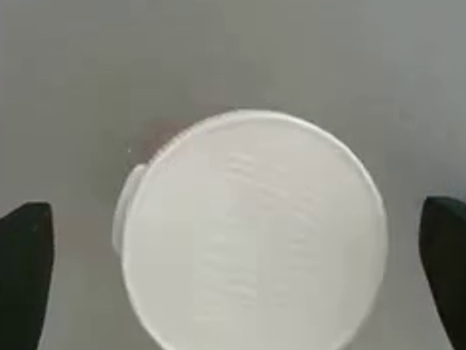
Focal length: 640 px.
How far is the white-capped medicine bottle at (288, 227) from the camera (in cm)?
10.7
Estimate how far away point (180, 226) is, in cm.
10.8
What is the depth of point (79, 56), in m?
0.170
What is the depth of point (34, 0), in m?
0.169
